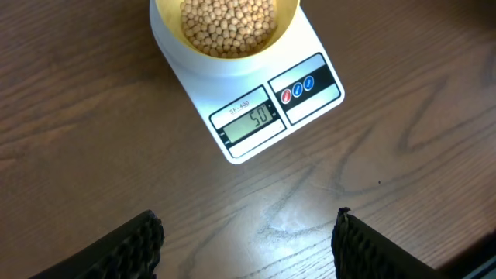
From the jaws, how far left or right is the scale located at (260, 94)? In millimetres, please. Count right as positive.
+12

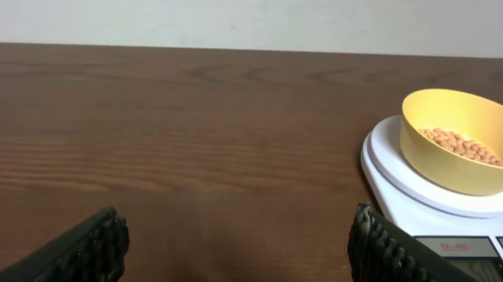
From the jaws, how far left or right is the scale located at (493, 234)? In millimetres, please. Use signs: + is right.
+210

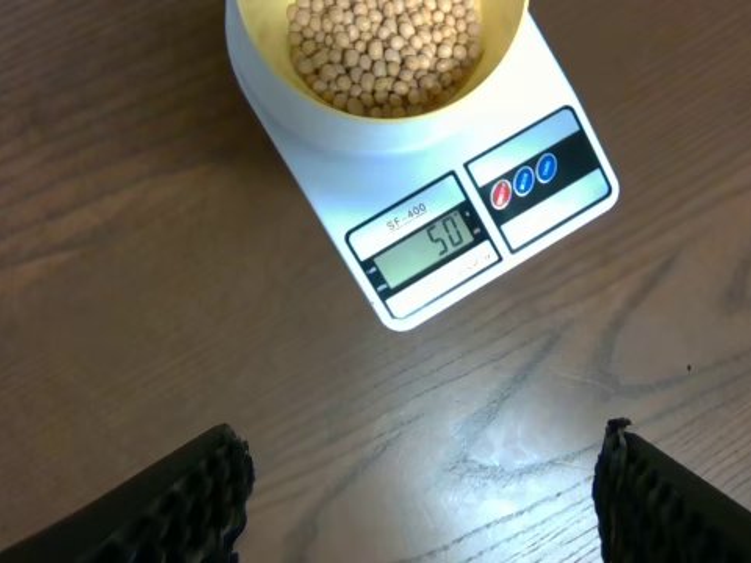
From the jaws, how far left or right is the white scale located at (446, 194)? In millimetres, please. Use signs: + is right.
+10

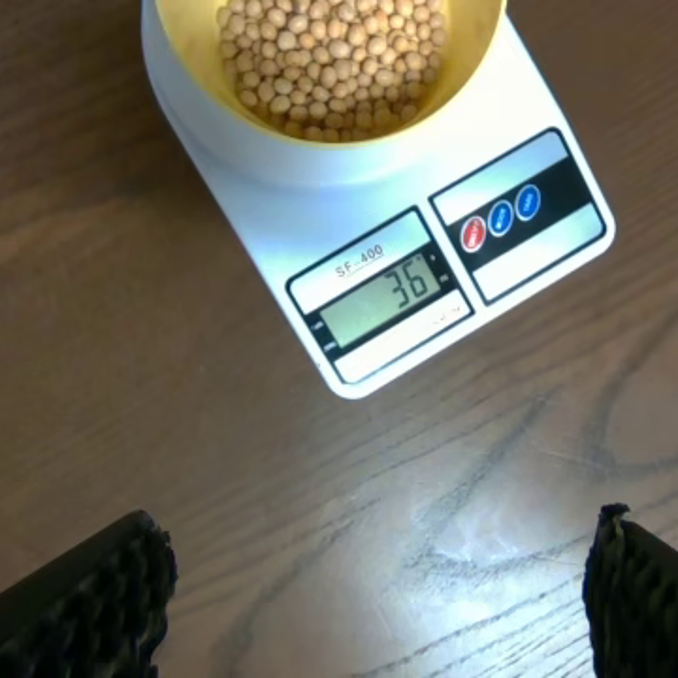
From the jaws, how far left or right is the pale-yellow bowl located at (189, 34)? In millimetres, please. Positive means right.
-67

